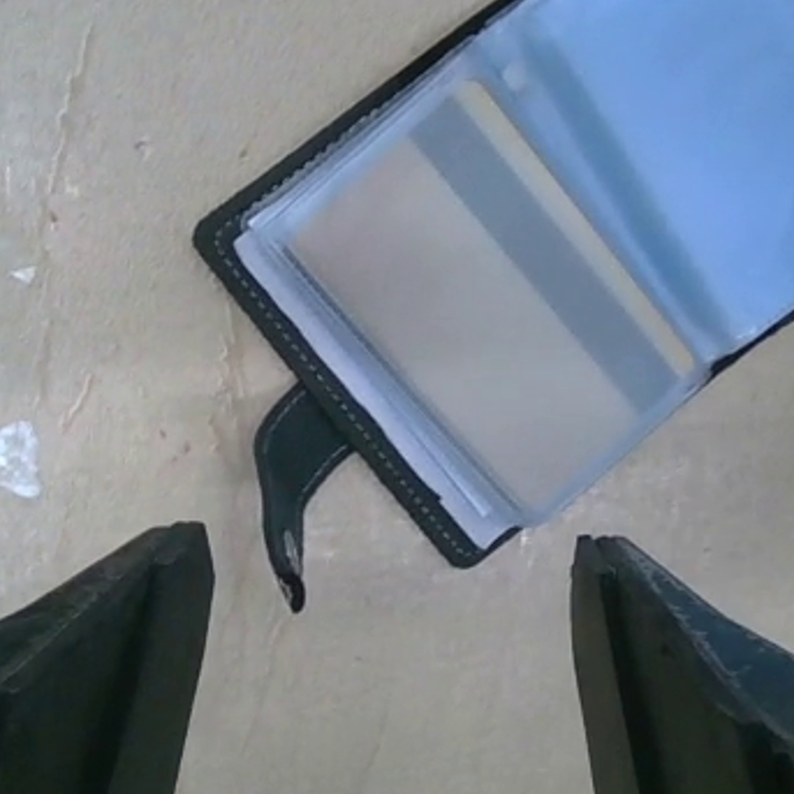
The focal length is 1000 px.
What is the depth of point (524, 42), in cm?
21.8
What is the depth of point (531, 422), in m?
0.241
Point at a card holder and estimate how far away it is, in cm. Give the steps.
Position in the image: (640, 160)
Endpoints: (414, 61), (675, 406)
Apparent size = sqrt((675 - 414)**2 + (406 - 61)**2) = 433 px
True size ~ 10.2 cm
Depth = focal length * true size / apparent size = 1000 * 10.2 / 433 = 23.6 cm
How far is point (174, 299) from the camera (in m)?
0.223
